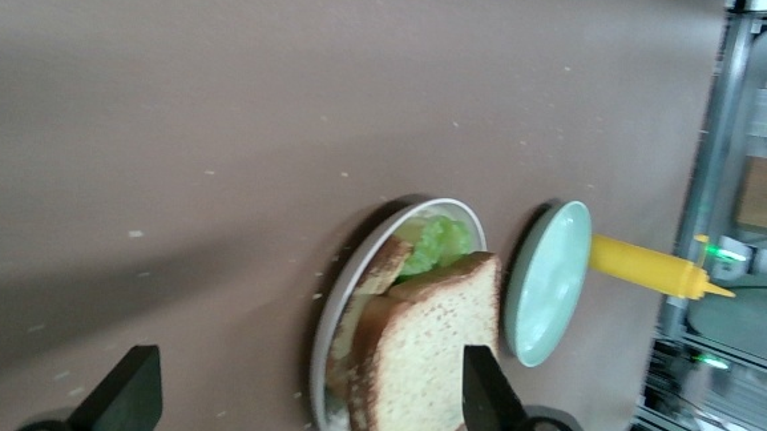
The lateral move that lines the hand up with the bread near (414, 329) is 50 mm right.
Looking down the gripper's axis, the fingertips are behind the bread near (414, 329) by 138 mm.
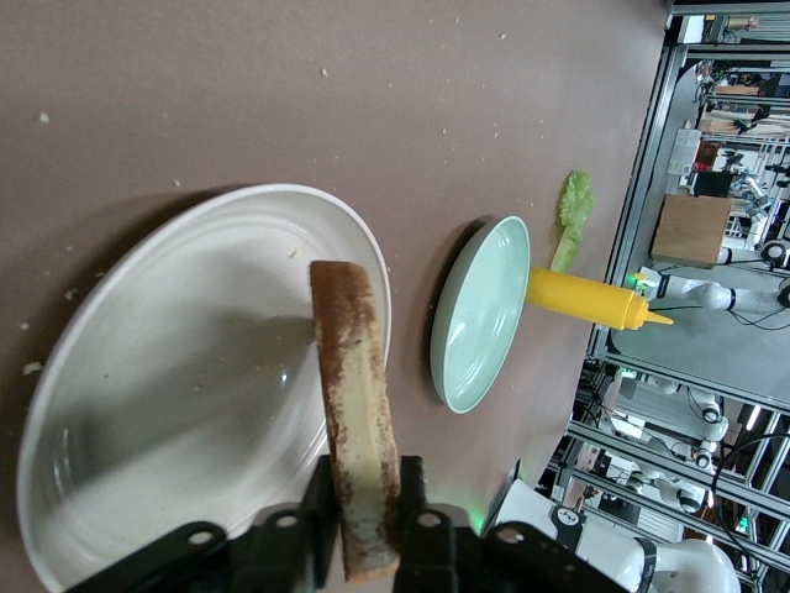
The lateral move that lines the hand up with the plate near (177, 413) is 85 mm left.
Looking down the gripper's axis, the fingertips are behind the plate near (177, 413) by 42 mm.
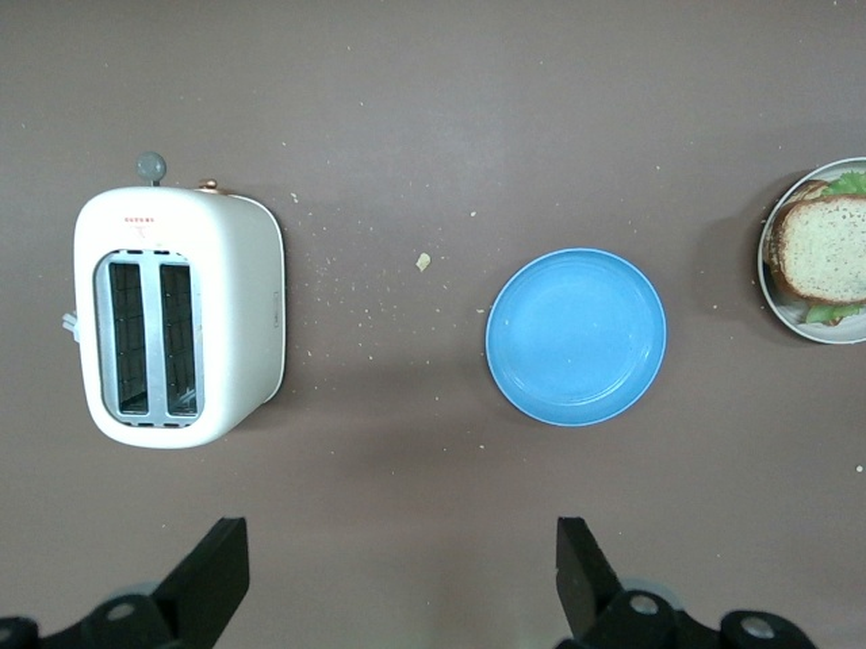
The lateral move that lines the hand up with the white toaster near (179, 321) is 219 mm left.
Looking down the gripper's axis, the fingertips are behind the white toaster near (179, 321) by 303 mm.
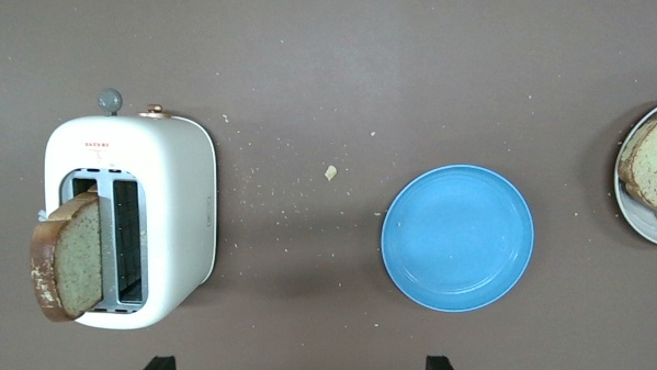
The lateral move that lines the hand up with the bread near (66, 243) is 223 mm left.
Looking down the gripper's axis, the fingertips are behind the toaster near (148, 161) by 258 mm.
